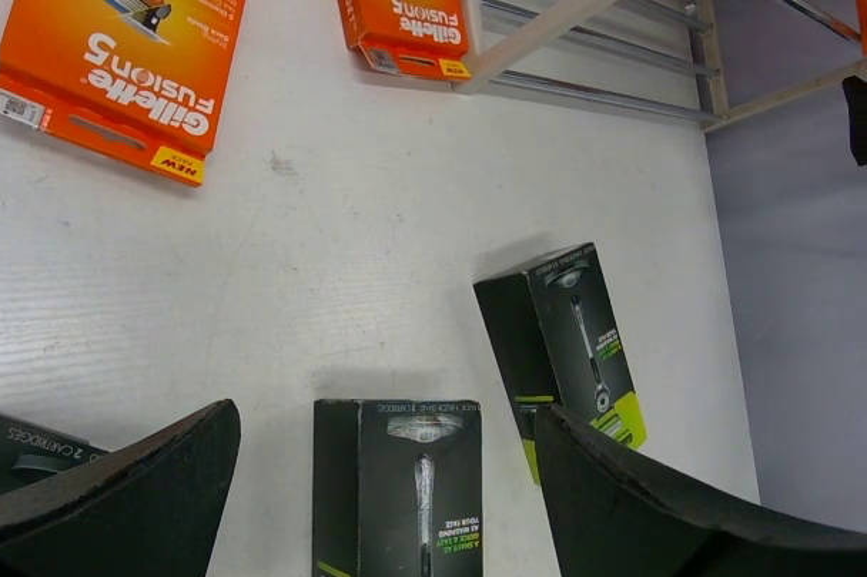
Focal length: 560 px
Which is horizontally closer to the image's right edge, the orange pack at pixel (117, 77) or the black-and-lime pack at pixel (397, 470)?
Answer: the black-and-lime pack
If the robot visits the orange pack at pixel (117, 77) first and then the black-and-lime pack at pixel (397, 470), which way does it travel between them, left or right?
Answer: right
